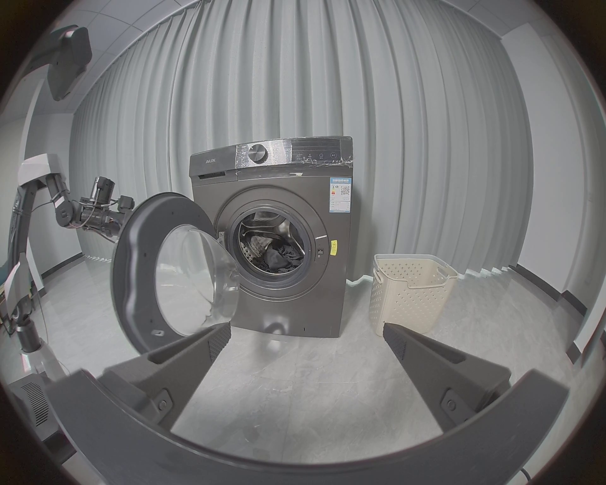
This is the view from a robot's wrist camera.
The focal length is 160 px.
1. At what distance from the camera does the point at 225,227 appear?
approximately 586 millimeters
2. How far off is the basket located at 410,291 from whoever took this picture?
approximately 585 millimeters
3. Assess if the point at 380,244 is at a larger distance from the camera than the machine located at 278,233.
yes
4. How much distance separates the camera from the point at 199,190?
approximately 540 millimeters
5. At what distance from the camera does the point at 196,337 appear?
approximately 72 millimeters
